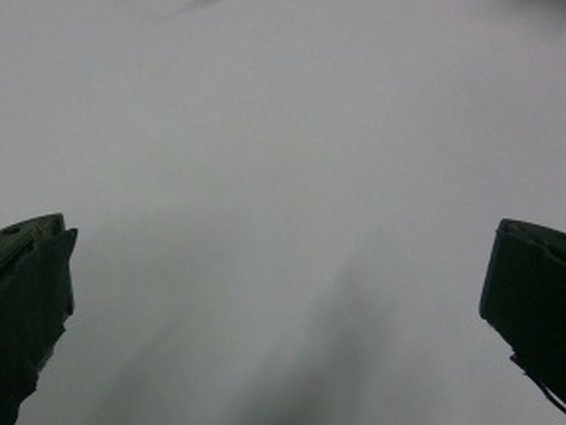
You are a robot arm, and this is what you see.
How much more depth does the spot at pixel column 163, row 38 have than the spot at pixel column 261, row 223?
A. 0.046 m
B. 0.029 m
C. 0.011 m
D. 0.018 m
A. 0.046 m
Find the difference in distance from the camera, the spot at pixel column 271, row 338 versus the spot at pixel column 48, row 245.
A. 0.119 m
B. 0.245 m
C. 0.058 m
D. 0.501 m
C. 0.058 m
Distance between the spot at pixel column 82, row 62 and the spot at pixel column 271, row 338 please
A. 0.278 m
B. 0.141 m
B. 0.141 m
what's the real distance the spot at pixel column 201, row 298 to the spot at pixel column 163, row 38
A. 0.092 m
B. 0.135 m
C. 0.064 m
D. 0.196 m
B. 0.135 m
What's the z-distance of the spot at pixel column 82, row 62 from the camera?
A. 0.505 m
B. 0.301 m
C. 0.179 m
C. 0.179 m
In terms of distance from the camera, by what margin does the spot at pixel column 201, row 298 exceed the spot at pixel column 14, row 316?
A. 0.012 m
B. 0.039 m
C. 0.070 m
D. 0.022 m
C. 0.070 m
